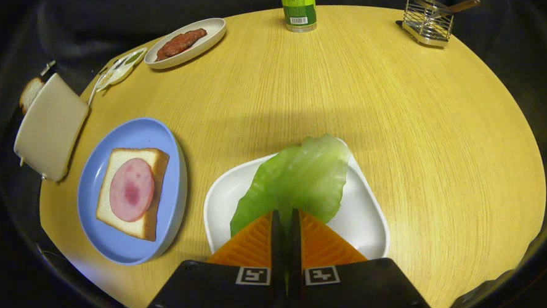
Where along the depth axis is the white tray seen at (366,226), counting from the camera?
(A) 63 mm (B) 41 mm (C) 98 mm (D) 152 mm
D
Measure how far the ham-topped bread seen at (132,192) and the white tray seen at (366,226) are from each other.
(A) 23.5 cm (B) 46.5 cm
A
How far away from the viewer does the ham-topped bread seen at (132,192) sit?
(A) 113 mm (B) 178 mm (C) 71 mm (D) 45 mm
B
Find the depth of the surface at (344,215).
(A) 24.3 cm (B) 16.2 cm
B
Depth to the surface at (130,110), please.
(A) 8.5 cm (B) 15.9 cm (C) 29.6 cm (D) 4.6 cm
C
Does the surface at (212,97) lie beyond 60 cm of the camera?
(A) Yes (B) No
B
